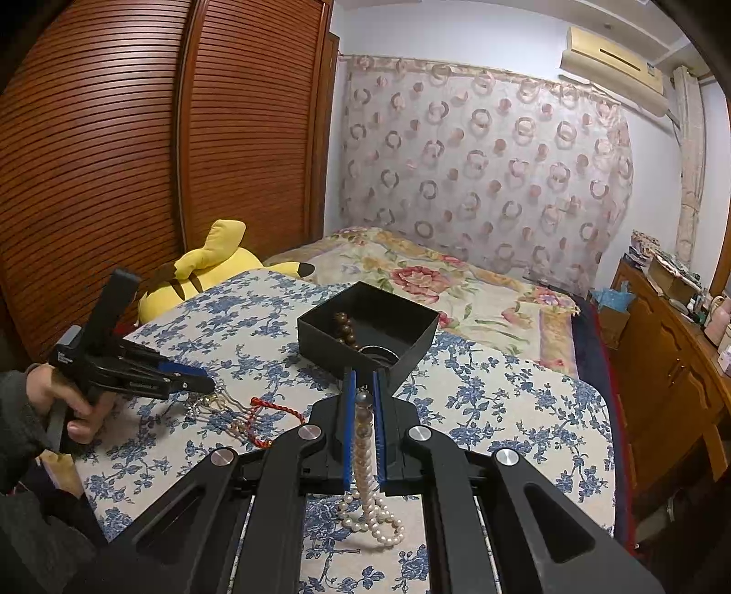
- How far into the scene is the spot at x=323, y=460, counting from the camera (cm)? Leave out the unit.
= 7.1
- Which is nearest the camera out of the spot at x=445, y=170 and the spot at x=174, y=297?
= spot at x=174, y=297
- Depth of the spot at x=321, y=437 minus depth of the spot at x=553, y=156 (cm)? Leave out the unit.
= -133.2
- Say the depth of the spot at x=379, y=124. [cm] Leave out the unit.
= 186.4
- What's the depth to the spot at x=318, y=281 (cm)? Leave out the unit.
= 103.2
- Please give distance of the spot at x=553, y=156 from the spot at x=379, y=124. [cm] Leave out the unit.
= 132.4
